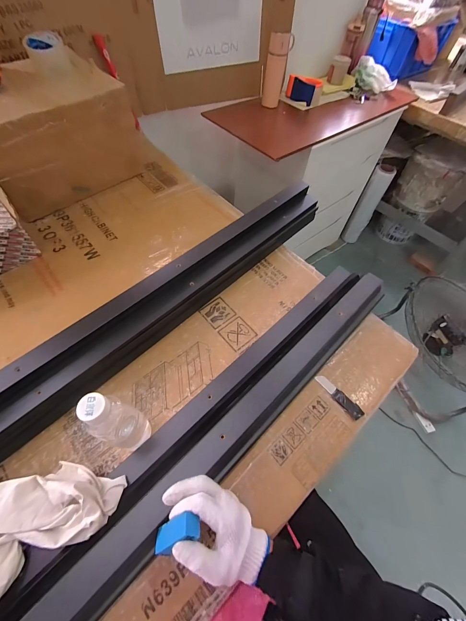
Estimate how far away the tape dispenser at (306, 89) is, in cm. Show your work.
Opposite edges: (286, 87), (321, 94)
Actual size across the line of sight ≈ 14.4 cm
Size in the image = √((321 − 286)² + (94 − 87)²) = 36 px
Focal length ≈ 270 px
Distance = focal length × actual size ÷ size in the image = 270 × 14.4 ÷ 36 = 108.0 cm
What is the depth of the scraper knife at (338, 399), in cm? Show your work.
Opposite edges: (319, 375), (360, 418)
Actual size across the line of sight ≈ 11.5 cm
Size in the image = √((360 − 319)² + (418 − 375)²) = 59 px
Distance = focal length × actual size ÷ size in the image = 270 × 11.5 ÷ 59 = 52.6 cm
